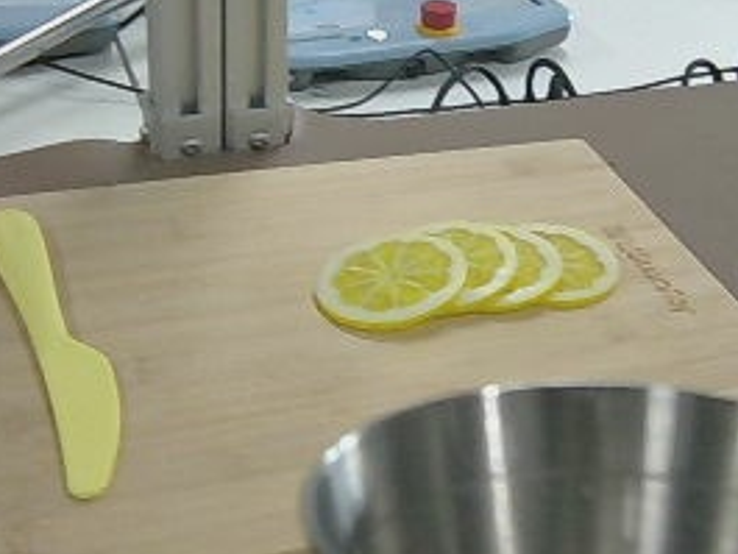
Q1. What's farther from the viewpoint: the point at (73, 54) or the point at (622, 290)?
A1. The point at (73, 54).

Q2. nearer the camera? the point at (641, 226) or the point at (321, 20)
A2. The point at (641, 226).

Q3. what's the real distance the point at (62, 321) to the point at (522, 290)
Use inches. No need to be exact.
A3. ~7 inches.

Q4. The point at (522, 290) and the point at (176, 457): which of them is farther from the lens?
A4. The point at (522, 290).

